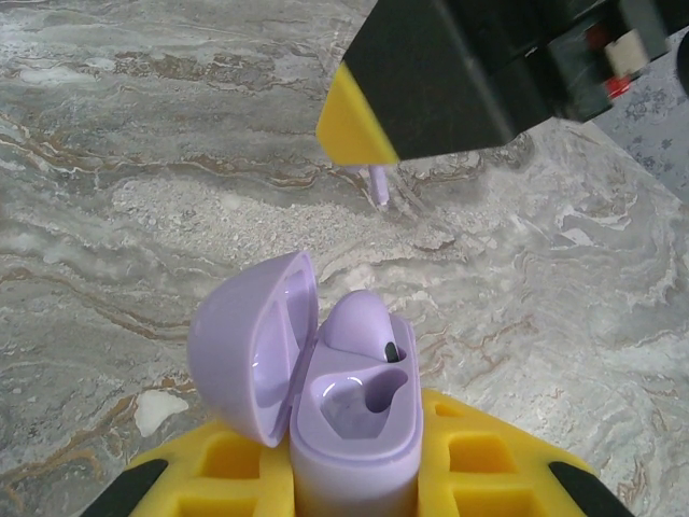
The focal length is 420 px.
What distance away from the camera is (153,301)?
0.690 ft

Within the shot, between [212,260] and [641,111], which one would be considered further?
[641,111]

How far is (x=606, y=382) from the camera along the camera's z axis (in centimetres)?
29.7

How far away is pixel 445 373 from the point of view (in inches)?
9.90

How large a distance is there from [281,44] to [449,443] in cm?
38.2

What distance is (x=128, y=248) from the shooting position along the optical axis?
0.220 m

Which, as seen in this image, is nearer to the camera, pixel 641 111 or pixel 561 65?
pixel 561 65

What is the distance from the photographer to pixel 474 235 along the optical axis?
1.079 ft

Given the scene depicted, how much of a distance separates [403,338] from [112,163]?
0.230 meters

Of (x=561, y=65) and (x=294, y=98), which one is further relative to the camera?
(x=294, y=98)

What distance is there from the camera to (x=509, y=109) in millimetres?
124

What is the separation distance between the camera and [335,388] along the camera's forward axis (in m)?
0.072

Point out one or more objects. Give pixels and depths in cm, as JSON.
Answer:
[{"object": "seated earbud", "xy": [357, 321], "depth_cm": 7.9}, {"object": "charging case", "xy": [355, 425], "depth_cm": 6.8}]

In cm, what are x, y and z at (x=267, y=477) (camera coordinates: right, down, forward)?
(-1.1, 3.1, 5.9)

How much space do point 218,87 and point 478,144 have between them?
249 millimetres

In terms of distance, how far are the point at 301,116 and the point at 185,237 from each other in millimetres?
146

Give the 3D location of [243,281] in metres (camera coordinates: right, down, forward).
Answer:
(-0.018, 0.004, 0.072)

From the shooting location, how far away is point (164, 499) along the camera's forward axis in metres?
0.054
